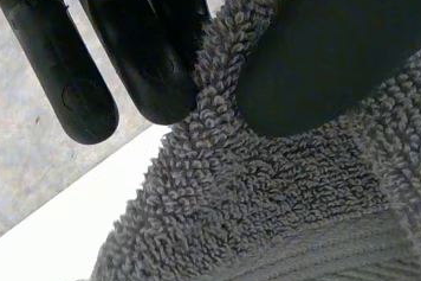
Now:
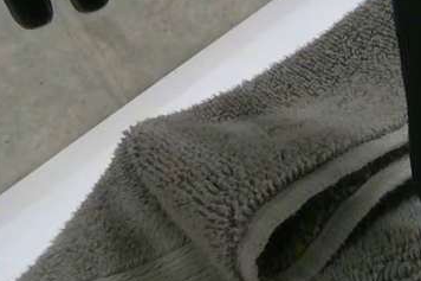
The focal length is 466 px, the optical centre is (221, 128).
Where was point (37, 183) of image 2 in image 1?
[122, 165]
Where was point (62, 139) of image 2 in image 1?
[138, 125]
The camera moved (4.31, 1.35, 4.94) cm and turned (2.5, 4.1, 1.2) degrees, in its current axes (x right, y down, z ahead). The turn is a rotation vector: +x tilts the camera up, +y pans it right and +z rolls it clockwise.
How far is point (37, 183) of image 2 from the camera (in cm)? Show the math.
Match in image 1: (122, 165)
Lens distortion: small
Without the rotation = (122, 165) rotated by (-2.5, -4.1, -1.2) degrees = (87, 189)
Shift in x = 87 - 37 = 50 px
Pixels from centre = 87 - 221 = -134 px
Depth = (focal length · move right - pixels from centre · move ahead) / shift = (466 · 4.31 - (-134) · 4.94) / 50 = (2008.46 - (-661.96)) / 50 = 2670.42 / 50 = 53.4 cm
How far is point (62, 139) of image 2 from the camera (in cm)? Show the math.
Match in image 1: (138, 125)
Lens distortion: small
Without the rotation = (138, 125) rotated by (-2.5, -4.1, -1.2) degrees = (103, 148)
Shift in x = 103 - 62 = 41 px
Pixels from centre = 103 - 221 = -118 px
Depth = (focal length · move right - pixels from centre · move ahead) / shift = (466 · 4.31 - (-118) · 4.94) / 41 = (2008.46 - (-582.92)) / 41 = 2591.38 / 41 = 63.2 cm
